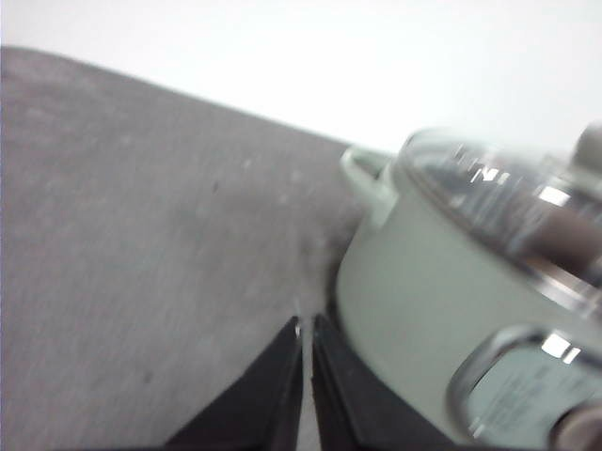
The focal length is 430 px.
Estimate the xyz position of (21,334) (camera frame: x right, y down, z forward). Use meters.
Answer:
(-0.166, 0.063, 0.244)

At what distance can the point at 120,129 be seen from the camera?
0.51 meters

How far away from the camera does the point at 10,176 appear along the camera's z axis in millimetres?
365

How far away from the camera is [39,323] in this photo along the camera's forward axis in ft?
0.83

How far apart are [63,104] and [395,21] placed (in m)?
0.48

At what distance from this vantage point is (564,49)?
70.1 cm

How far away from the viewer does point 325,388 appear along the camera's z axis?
0.09m

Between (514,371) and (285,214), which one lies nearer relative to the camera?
(514,371)

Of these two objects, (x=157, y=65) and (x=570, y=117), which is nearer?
(x=157, y=65)

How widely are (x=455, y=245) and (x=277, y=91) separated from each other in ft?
1.81

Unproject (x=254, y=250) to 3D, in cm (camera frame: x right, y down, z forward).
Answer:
(-5.3, 2.3, 38.7)

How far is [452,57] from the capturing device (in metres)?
0.70

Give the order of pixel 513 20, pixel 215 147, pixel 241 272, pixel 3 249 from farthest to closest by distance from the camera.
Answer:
1. pixel 513 20
2. pixel 215 147
3. pixel 241 272
4. pixel 3 249

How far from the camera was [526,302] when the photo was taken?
203 millimetres

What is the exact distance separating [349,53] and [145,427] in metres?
0.61

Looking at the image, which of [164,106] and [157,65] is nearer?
[164,106]

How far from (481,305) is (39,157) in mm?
403

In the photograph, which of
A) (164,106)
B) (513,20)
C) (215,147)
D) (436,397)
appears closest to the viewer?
(436,397)

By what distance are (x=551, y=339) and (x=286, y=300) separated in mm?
196

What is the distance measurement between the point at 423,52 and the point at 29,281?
632mm

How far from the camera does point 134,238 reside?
34.8cm

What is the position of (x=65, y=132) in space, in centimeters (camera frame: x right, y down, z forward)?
(-26.5, -9.9, 46.0)

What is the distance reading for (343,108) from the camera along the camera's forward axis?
73.1cm
